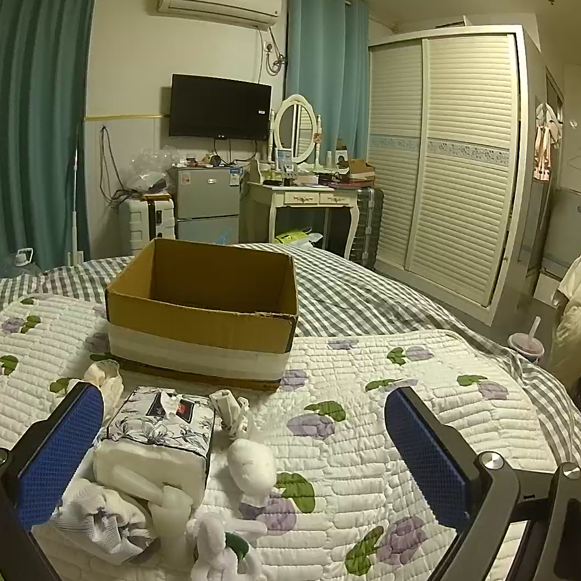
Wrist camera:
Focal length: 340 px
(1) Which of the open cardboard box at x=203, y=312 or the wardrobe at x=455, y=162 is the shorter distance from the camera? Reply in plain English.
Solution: Between the open cardboard box at x=203, y=312 and the wardrobe at x=455, y=162, the one closer to the camera is the open cardboard box.
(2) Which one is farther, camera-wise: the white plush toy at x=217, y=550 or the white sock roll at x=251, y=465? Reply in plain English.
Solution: Comparing the white sock roll at x=251, y=465 and the white plush toy at x=217, y=550, the more distant object is the white sock roll.
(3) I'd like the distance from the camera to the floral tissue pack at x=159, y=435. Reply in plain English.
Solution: The distance between the lens and the floral tissue pack at x=159, y=435 is 22.3 cm.
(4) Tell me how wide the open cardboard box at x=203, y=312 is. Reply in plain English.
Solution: To fit around the open cardboard box at x=203, y=312, the fingers should spread 21.1 cm.
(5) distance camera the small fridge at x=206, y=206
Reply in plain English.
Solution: Looking through the camera, the small fridge at x=206, y=206 is about 194.8 cm away.
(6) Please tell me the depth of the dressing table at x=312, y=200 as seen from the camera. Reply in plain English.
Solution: The depth of the dressing table at x=312, y=200 is 218.4 cm.
